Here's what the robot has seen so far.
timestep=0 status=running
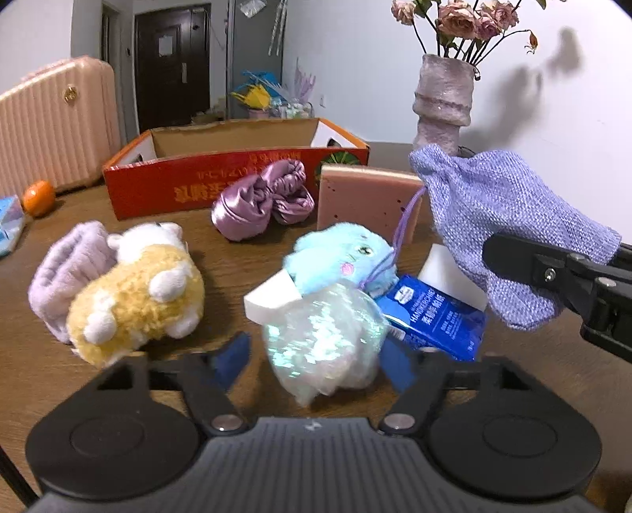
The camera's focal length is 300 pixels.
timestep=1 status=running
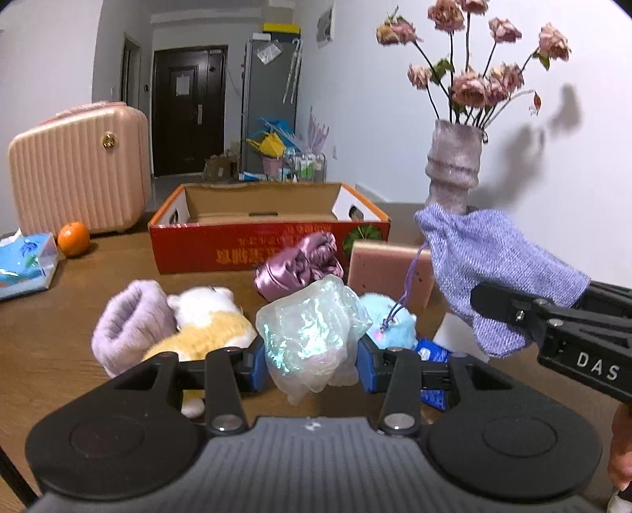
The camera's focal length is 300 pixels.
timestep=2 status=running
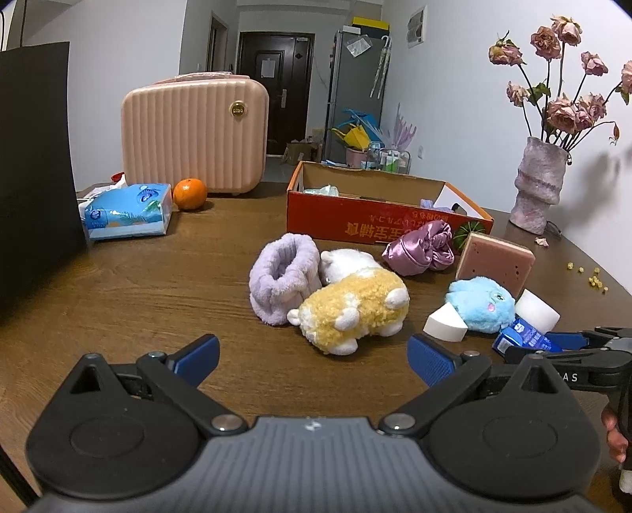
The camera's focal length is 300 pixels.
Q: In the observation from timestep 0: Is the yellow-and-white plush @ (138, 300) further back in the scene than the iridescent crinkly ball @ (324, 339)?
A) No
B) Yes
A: B
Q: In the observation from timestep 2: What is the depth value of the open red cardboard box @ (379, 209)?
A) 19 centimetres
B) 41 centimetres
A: B
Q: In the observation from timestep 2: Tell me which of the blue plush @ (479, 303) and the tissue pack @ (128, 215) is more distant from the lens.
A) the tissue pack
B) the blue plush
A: A
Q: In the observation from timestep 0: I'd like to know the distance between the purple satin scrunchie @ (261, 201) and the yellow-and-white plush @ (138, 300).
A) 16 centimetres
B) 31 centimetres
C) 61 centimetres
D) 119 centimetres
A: A
